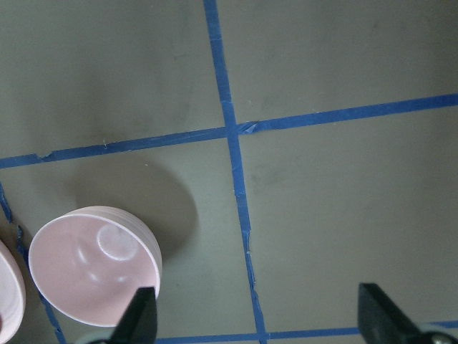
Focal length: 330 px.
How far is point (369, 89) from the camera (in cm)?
27.1
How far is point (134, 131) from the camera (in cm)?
30.0
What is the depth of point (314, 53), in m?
0.265
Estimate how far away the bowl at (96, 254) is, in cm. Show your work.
Physical span ≈ 11.8 cm
Edge pixels: (46, 297), (148, 228)
Span in pixels = √((148 − 46)² + (297 − 228)²) = 123 px
Distance = focal length × physical span ÷ span in pixels = 330 × 11.8 ÷ 123 = 31.7 cm
